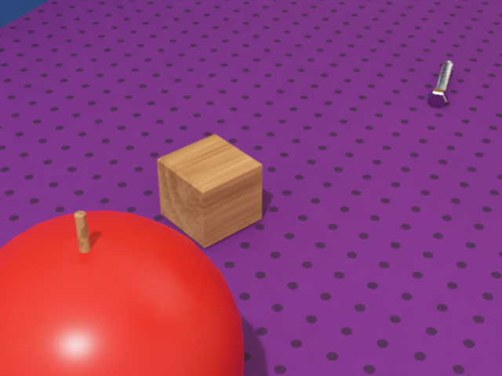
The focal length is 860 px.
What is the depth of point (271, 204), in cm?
32.2
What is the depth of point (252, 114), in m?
0.376
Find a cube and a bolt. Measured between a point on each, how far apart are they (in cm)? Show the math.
Cube: pixel (210, 189), depth ~ 28.7 cm
Bolt: pixel (440, 89), depth ~ 37.9 cm
Offset across the image ~ 10.7 cm
Depth offset = 37.9 - 28.7 = 9.2 cm
Total distance = sqrt(offset across the image**2 + depth offset**2) = sqrt(10.7**2 + 9.2**2) = 14.1 cm
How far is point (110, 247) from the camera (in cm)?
19.6
